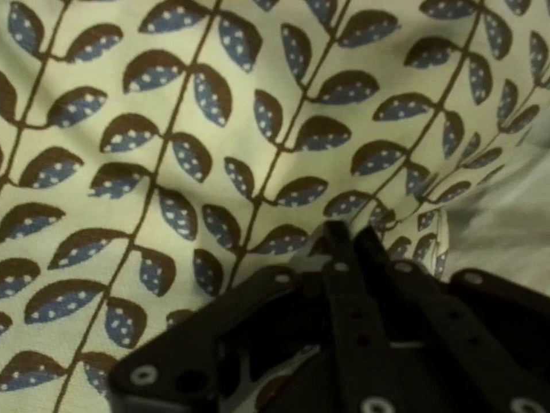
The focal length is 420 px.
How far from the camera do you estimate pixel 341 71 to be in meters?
0.160

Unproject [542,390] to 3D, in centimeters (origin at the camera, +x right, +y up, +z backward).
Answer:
(4.6, -3.2, -7.3)

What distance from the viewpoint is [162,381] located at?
8.3 cm

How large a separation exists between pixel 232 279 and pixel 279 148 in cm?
5.7

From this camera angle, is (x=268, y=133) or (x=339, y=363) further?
(x=268, y=133)

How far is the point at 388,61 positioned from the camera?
16.0 centimetres

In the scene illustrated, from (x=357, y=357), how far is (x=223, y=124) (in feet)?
0.349

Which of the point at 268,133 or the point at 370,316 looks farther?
the point at 268,133

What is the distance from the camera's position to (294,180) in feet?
0.552

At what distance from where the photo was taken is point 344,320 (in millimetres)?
95

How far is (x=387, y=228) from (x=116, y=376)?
0.133m

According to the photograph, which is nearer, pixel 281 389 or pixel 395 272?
pixel 281 389

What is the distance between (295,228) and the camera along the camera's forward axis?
0.174 metres

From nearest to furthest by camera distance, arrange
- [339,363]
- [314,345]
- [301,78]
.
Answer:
[339,363] → [314,345] → [301,78]

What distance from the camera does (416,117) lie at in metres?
0.169

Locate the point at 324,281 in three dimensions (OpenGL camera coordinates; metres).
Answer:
(0.014, -0.022, -0.121)

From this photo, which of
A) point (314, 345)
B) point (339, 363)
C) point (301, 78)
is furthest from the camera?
point (301, 78)

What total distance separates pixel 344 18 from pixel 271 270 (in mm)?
95

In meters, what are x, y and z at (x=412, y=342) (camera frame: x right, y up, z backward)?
(0.034, -0.034, -0.104)

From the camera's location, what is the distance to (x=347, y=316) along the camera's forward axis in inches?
3.81

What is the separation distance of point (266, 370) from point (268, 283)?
0.97 inches

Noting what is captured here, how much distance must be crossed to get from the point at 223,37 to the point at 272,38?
0.018 m

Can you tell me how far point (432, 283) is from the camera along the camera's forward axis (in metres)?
0.121
